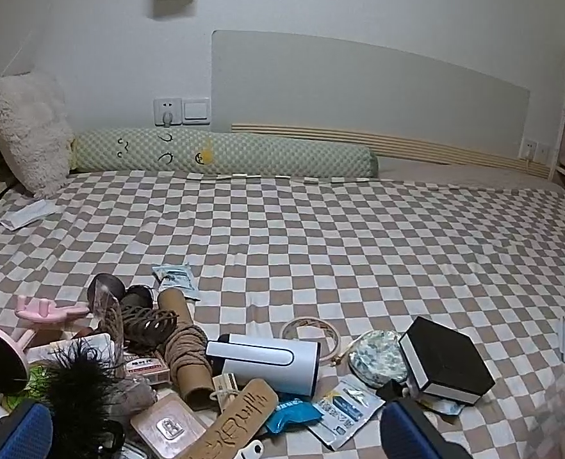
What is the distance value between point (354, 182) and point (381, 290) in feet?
1.69

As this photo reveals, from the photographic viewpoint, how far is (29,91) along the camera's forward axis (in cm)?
81.3

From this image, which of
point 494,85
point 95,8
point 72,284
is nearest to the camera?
point 72,284

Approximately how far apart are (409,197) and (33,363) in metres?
0.99

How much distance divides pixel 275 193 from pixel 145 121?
0.49m

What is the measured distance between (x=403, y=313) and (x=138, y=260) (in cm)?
47.7

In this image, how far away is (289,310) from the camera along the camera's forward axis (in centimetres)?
59.8

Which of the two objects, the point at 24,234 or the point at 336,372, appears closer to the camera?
the point at 336,372

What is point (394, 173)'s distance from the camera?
124.0 cm

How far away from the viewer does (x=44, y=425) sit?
8.8 cm

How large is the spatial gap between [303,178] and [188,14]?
592 mm

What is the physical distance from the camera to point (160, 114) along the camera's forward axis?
1.14 m

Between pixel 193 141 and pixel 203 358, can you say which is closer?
pixel 203 358

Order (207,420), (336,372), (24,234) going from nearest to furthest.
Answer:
(207,420), (336,372), (24,234)

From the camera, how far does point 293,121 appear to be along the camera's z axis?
1.21 metres

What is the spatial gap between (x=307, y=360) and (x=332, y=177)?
77.6cm

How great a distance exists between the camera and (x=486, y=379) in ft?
1.48

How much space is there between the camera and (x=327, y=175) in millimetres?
1139

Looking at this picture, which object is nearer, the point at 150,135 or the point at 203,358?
the point at 203,358

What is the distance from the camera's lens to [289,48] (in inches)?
43.40

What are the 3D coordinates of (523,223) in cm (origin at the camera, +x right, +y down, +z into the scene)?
(71.9, -4.7, 101.5)

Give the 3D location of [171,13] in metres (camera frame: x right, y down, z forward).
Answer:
(-0.290, -0.647, 1.003)

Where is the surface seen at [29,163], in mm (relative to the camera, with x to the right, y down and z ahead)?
(-607, -185, 815)
